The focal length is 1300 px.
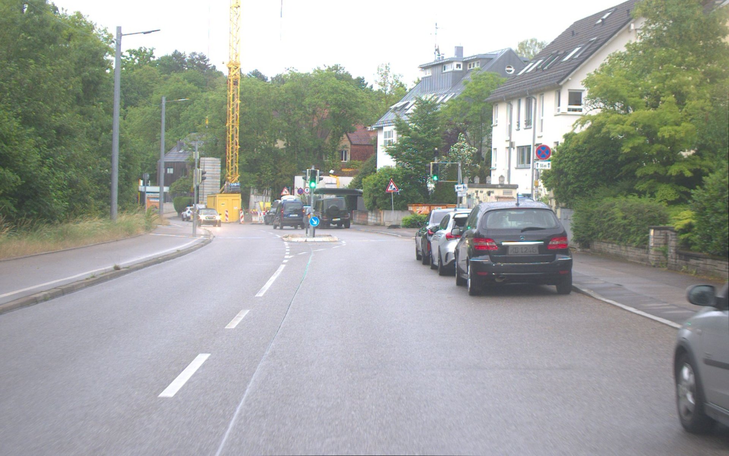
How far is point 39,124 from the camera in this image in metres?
46.9

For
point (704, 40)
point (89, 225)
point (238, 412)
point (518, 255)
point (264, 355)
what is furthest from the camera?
point (89, 225)

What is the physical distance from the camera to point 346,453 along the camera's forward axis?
27.0 ft

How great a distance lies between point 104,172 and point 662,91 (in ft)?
88.0

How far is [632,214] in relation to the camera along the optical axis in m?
32.1

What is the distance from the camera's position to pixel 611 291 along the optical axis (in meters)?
22.2

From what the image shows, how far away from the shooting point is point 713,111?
33571 millimetres

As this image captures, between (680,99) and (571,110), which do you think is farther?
(571,110)

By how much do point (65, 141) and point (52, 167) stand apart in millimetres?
1186

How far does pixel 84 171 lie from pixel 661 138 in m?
21.5

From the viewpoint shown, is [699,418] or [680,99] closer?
[699,418]

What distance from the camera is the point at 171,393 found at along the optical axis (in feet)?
35.7

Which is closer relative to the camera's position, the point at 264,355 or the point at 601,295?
the point at 264,355

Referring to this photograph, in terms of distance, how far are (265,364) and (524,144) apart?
2637 inches

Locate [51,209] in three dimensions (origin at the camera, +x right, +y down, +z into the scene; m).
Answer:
(-9.58, -0.43, 40.11)

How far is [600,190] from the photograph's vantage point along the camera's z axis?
125 feet

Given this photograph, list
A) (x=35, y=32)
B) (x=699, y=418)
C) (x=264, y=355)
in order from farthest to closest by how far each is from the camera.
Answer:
1. (x=35, y=32)
2. (x=264, y=355)
3. (x=699, y=418)

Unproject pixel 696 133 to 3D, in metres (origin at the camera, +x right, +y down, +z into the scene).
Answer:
(8.66, -2.31, 33.72)

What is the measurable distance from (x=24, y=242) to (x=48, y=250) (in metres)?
1.90

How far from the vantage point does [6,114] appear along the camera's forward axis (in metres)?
37.8

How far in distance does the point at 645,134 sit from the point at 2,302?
1982 centimetres

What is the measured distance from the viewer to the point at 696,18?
3706 cm

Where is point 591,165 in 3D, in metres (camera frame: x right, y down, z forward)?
(6.70, -1.69, 38.03)
